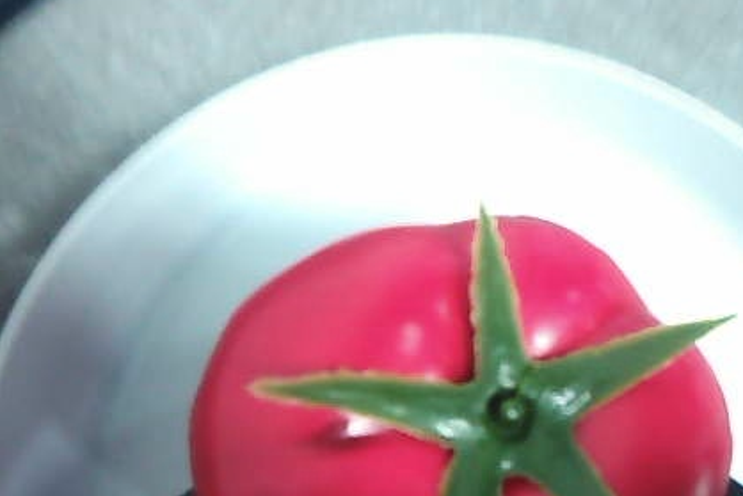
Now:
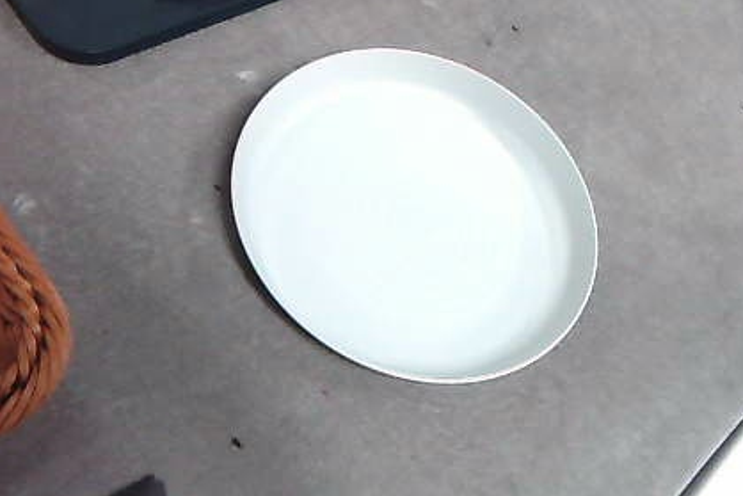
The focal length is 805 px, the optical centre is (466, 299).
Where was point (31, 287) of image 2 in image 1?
out of view
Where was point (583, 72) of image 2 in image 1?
out of view
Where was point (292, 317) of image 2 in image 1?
out of view
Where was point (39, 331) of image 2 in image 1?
out of view
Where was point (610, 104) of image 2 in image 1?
out of view
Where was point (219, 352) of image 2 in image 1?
out of view
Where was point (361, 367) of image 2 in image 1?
out of view
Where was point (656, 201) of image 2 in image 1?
out of view
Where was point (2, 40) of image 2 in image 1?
out of view
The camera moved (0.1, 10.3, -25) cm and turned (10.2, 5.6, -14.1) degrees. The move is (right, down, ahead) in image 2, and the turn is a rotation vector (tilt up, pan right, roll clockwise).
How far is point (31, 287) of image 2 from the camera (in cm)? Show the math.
In image 1: out of view, so can't triangulate
Depth: about 27.0 cm
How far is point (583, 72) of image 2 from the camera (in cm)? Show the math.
In image 1: out of view, so can't triangulate
Depth: about 50.3 cm
